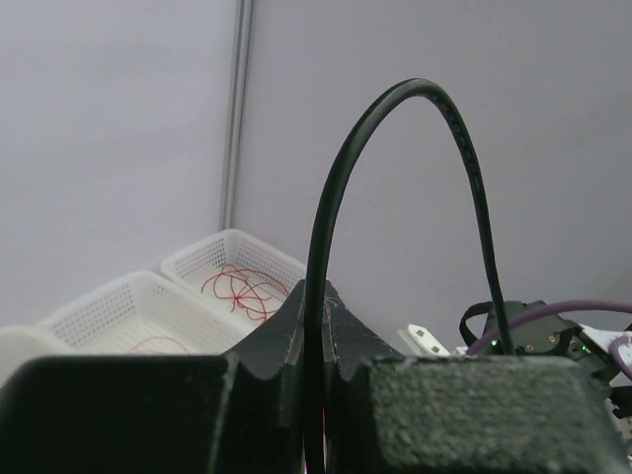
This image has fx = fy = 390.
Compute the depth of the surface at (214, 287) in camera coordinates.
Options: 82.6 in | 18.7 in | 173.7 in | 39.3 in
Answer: 39.3 in
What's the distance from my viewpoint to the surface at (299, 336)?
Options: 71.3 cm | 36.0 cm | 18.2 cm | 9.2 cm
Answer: 9.2 cm
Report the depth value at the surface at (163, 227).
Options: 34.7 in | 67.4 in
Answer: 34.7 in
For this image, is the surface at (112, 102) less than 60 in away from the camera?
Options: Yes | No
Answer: Yes
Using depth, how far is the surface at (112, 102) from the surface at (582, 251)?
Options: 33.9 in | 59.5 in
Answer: 33.9 in
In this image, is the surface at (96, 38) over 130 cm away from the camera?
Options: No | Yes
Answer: No
